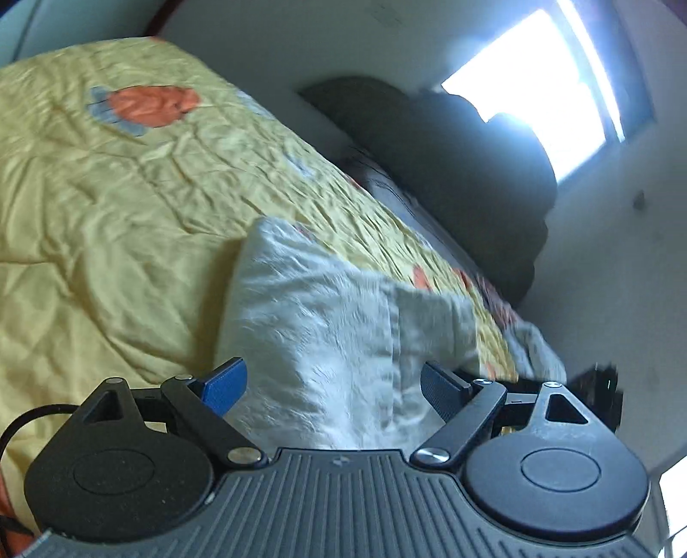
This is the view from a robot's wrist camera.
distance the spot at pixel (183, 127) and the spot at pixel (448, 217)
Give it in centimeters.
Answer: Somewhere around 155.3cm.
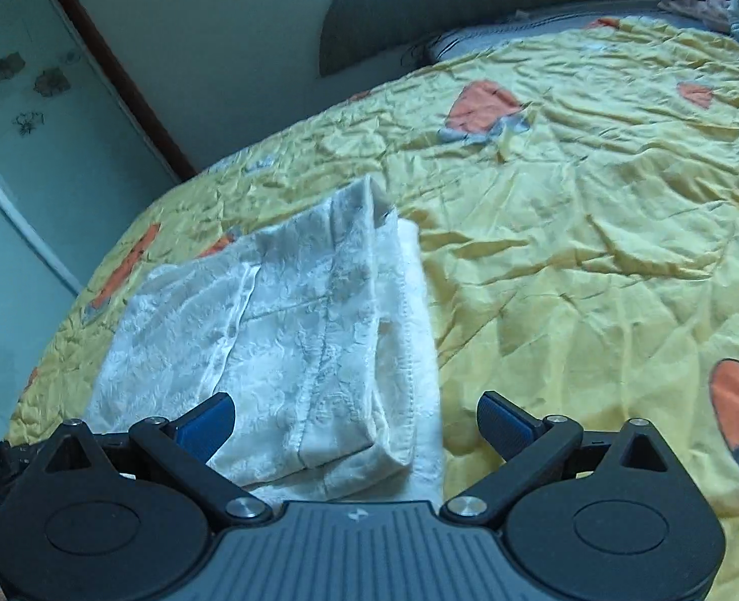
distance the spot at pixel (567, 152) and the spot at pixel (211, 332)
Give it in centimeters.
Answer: Somewhere around 30.1cm.
